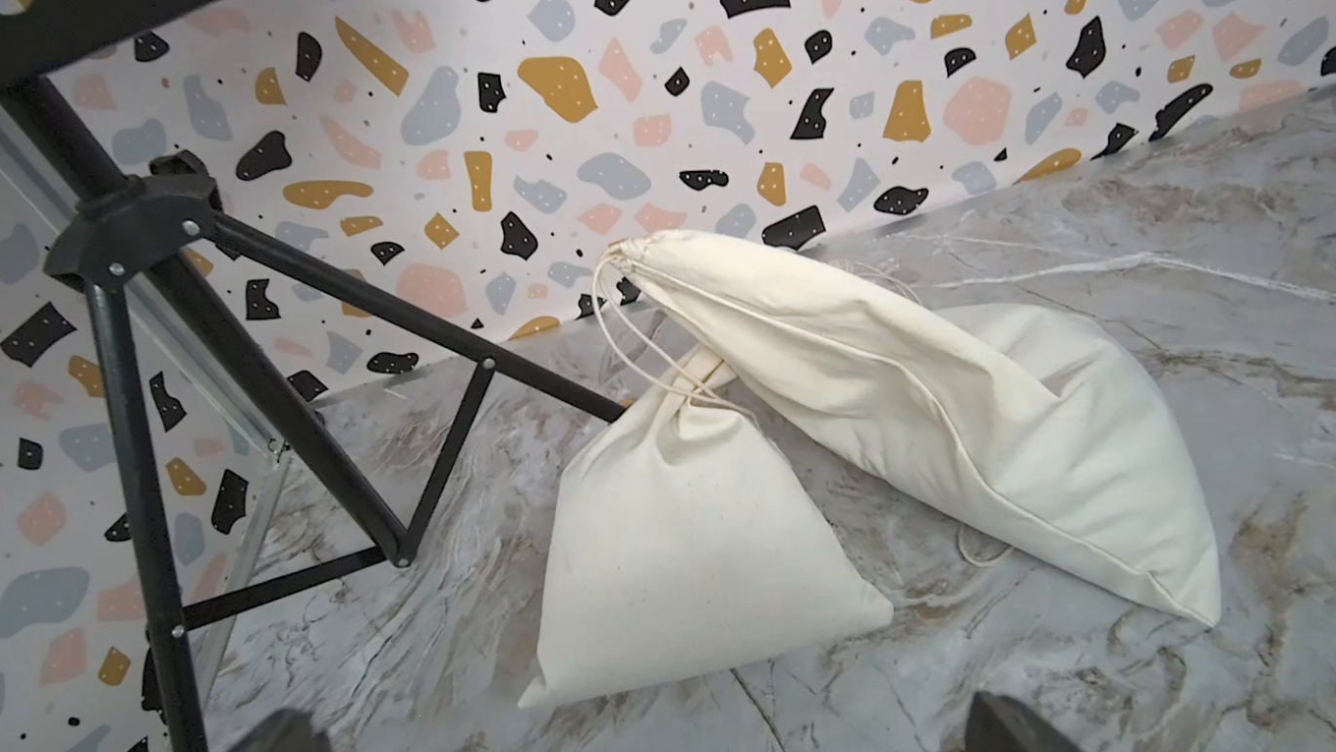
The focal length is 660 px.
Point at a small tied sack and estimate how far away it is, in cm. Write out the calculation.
Pixel: (695, 546)
Opposite edges: (536, 663), (798, 481)
Span in the image = sqrt((798 - 536)^2 + (663 - 481)^2) = 319 px
Real span: about 15.1 cm
Distance from the camera = focal length * real span / span in the image = 660 * 15.1 / 319 = 31.2 cm
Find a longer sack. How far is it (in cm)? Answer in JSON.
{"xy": [989, 442], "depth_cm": 28.2}
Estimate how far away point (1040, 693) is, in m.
0.31
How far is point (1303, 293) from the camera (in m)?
0.42
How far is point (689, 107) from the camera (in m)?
0.52
